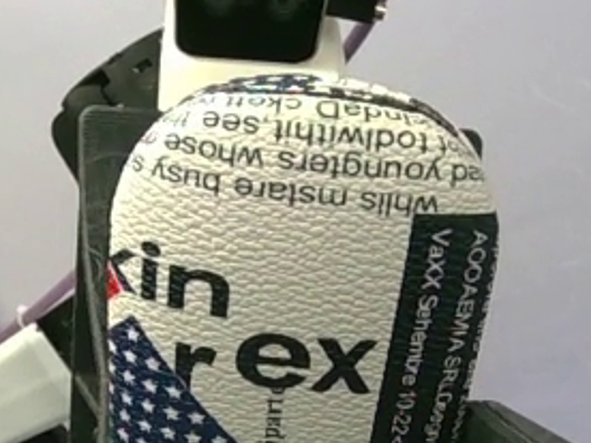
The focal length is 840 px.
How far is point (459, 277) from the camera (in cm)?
12.7
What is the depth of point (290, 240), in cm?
12.5
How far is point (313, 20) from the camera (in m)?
0.236
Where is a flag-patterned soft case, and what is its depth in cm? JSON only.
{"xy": [302, 221], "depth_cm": 12.4}
